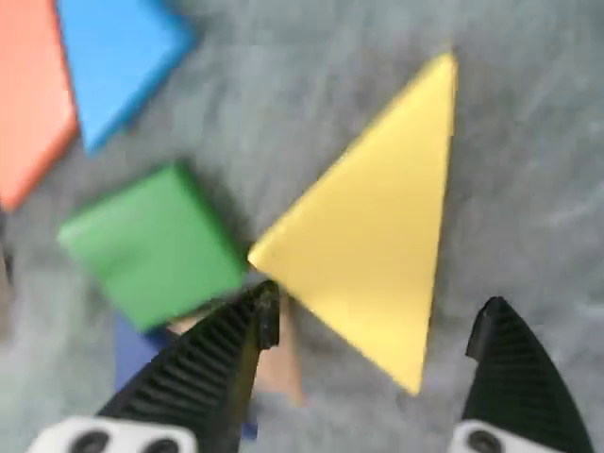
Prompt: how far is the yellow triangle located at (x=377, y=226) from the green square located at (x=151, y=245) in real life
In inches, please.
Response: 2.3 in

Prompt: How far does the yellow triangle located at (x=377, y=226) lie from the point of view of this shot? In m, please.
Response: 0.105 m

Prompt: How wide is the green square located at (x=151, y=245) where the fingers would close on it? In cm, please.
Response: 3.8 cm

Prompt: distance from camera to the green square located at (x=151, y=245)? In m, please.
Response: 0.109 m

